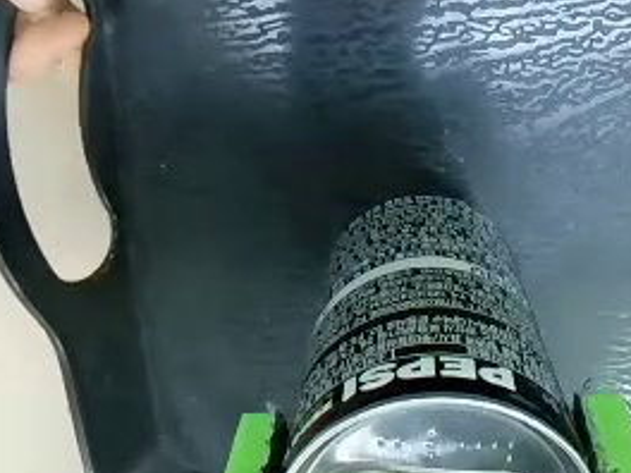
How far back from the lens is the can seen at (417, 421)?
Somewhere near 0.123 metres.

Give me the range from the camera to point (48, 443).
It's about 0.537 metres away.

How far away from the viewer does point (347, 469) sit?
Its depth is about 0.124 metres.

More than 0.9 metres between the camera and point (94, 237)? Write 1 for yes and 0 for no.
0

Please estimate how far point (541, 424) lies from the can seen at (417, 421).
About 0.018 metres, straight-line.

